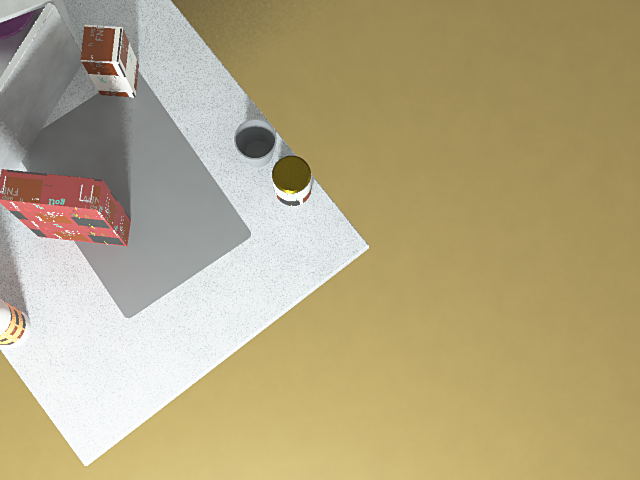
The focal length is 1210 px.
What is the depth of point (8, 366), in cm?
301.8
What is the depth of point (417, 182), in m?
3.109
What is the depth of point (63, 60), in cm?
231.9
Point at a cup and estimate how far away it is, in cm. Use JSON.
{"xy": [255, 141], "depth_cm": 238.1}
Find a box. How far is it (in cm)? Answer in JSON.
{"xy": [109, 60], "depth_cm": 220.8}
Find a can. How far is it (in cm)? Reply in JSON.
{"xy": [292, 180], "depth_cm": 225.5}
